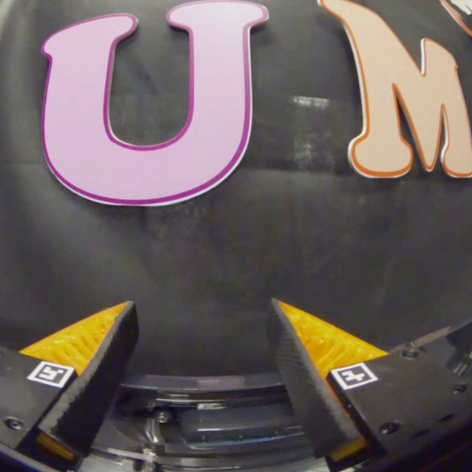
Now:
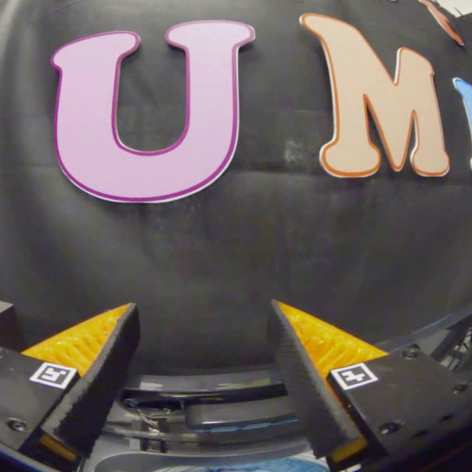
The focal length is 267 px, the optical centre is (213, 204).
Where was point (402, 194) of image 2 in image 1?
[431, 197]
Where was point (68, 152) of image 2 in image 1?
[56, 145]
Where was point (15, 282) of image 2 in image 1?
[4, 286]
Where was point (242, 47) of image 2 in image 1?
[254, 28]
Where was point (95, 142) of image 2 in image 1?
[87, 135]
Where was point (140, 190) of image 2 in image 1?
[137, 188]
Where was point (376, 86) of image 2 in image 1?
[404, 75]
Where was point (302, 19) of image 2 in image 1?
[321, 1]
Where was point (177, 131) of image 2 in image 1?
[179, 121]
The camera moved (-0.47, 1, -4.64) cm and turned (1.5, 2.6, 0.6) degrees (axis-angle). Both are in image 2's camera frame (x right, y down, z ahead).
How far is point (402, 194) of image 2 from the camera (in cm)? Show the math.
Same point in image 1: (431, 197)
Lens distortion: too large to triangulate
Depth ~ 34.0 cm
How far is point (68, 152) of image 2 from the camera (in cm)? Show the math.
Same point in image 1: (56, 145)
Lens distortion: too large to triangulate
Depth ~ 30.7 cm
